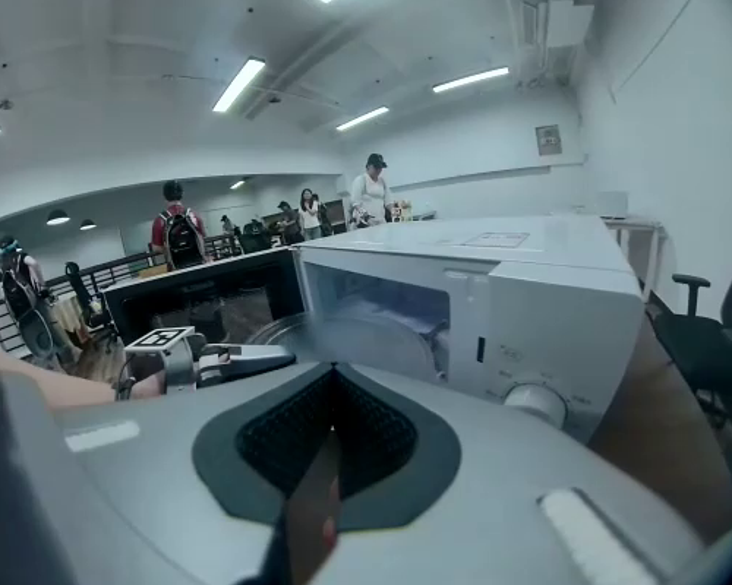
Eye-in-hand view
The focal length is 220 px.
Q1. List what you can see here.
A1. A gripper, an open white microwave, an arm with a device and a square marker, people, backpacks, a railing, ceiling lights and a black office chair.

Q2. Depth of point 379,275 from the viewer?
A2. approx. 23 cm

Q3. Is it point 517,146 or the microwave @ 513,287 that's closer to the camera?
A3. the microwave @ 513,287

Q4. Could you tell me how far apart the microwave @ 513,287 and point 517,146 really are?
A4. approx. 517 cm

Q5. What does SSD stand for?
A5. Solid-state drive

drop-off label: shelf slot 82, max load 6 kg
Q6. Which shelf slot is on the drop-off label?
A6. It's shelf slot 82.

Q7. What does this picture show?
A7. It shows a gripper's view of an open white microwave in a bright room with people in the background.

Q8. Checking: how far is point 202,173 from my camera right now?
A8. approx. 303 cm

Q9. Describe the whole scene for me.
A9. A gripper is in the foreground, facing a white microwave with its door open, and an arm with a second device reaches in from the left. Behind it is a large white room with ceiling strip lights, a railing and several people, some wearing backpacks. A black office chair sits off to the right.

